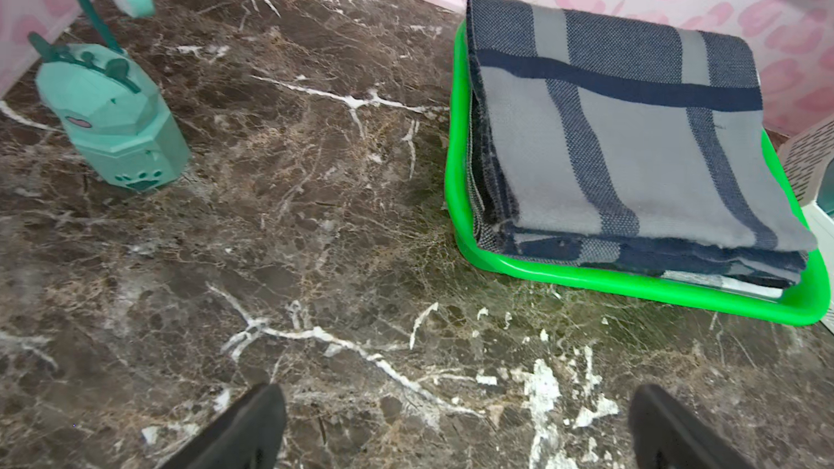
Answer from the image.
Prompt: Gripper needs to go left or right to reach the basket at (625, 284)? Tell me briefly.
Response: To bring the tool in line with the basket at (625, 284), nudge it right.

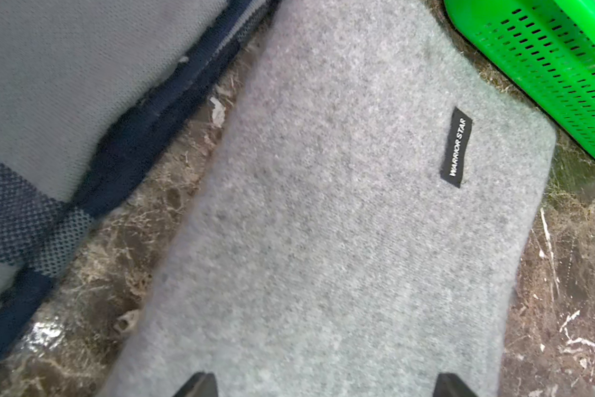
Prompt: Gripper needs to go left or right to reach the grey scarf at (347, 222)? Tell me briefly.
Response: To bring the tool in line with the grey scarf at (347, 222), nudge it right.

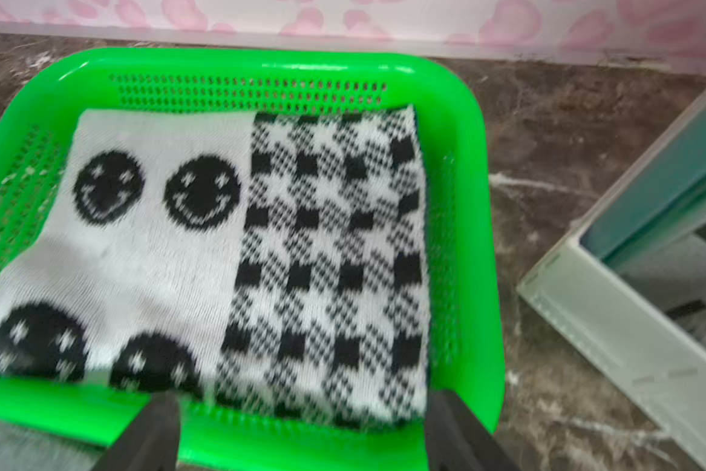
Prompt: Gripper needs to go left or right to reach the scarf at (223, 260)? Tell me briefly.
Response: To bring the tool in line with the scarf at (223, 260), nudge it left.

